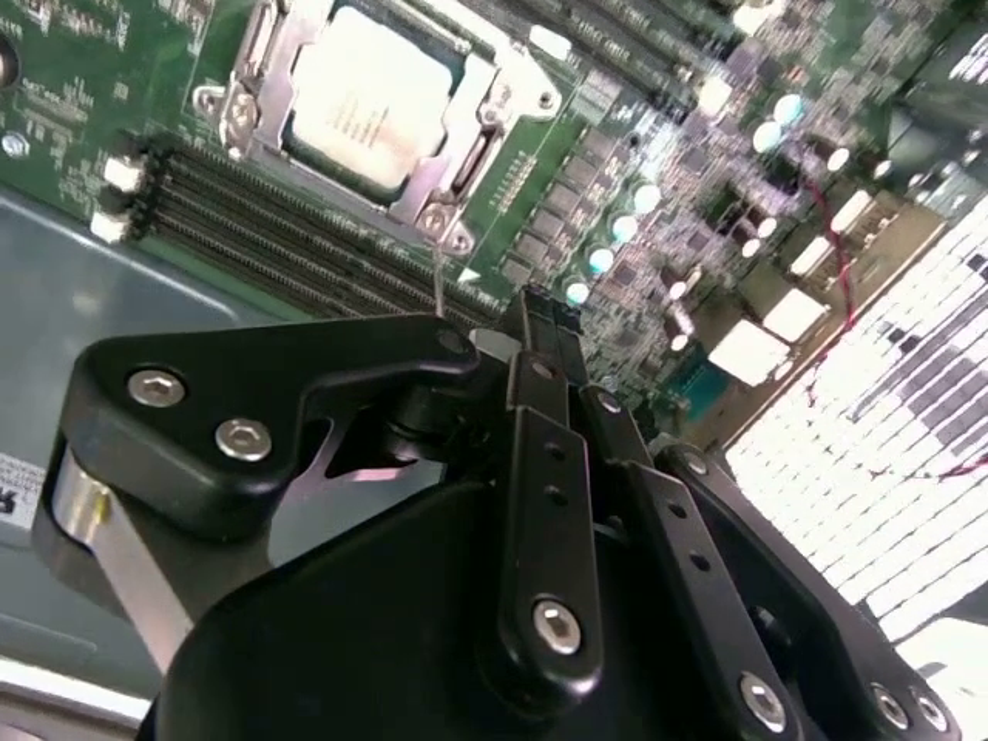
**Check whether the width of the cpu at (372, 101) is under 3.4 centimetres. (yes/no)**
No

